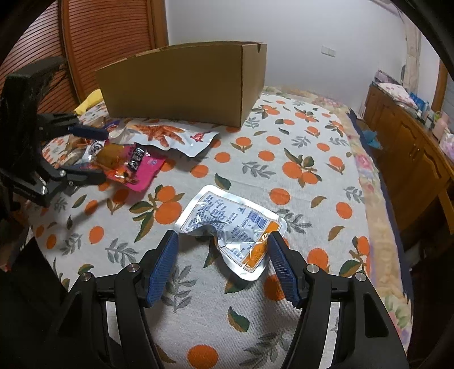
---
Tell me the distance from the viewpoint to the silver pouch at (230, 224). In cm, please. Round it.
12 centimeters
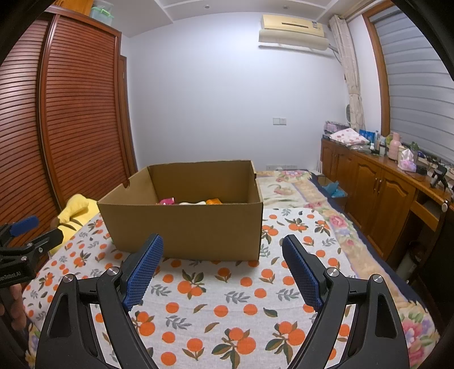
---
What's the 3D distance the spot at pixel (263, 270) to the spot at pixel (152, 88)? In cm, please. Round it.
235 centimeters
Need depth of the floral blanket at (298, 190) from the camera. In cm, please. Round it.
115 centimeters
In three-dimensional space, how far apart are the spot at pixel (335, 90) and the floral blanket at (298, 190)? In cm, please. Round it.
170 centimeters
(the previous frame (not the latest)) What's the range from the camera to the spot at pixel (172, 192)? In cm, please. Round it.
17 centimeters
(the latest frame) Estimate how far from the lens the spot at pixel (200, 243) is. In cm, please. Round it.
28 centimeters
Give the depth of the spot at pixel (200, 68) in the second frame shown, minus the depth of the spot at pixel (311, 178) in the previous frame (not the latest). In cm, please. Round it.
157 centimeters
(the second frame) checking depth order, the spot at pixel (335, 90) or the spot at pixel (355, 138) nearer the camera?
the spot at pixel (355, 138)
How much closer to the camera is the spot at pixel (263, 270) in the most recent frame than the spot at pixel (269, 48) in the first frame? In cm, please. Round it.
117 centimeters
